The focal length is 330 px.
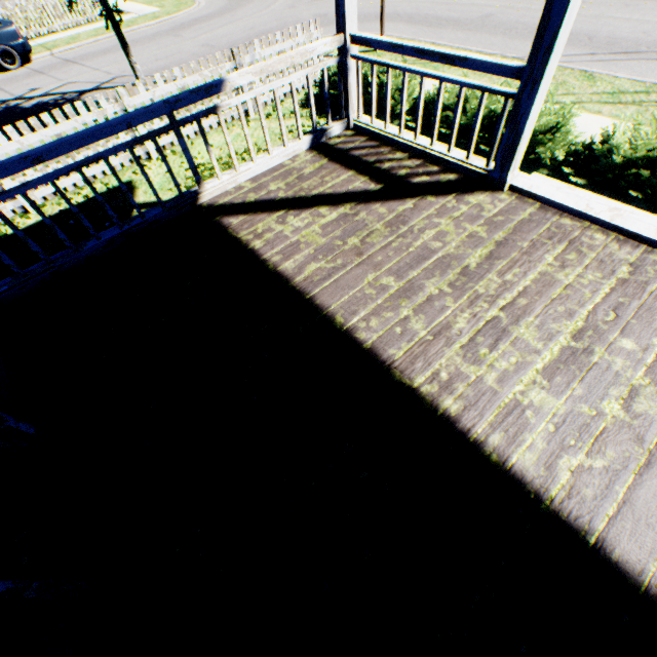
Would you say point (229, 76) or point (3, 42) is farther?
point (3, 42)

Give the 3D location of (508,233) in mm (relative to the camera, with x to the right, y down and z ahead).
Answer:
(1793, -945, 3270)

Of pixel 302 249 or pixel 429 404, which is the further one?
pixel 302 249

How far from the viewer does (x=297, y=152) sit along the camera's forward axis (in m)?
4.60

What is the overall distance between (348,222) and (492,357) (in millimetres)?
2063

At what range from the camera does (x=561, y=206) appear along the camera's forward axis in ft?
11.0

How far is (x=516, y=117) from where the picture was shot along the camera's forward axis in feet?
10.4

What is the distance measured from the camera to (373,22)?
11.7 m

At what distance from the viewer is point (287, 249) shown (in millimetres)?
3443

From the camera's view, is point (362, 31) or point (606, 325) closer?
point (606, 325)

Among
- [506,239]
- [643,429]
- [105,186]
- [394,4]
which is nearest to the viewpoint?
[643,429]

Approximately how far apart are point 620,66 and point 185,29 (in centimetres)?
1569

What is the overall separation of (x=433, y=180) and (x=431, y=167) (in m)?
0.28

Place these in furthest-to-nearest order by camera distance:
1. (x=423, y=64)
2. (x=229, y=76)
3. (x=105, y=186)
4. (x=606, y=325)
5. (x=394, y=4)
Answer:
(x=394, y=4) → (x=423, y=64) → (x=105, y=186) → (x=229, y=76) → (x=606, y=325)

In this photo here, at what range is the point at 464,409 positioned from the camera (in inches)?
89.8

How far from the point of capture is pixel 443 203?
3.65m

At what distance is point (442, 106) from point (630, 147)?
2.96 meters

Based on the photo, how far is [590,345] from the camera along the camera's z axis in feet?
8.11

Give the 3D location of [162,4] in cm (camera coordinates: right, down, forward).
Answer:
(-863, -1687, 1711)

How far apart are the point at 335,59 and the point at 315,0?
15.3 metres

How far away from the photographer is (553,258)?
9.91 ft

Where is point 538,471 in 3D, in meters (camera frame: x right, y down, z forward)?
(1.29, 0.88, 2.01)

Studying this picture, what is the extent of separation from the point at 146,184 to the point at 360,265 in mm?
5615
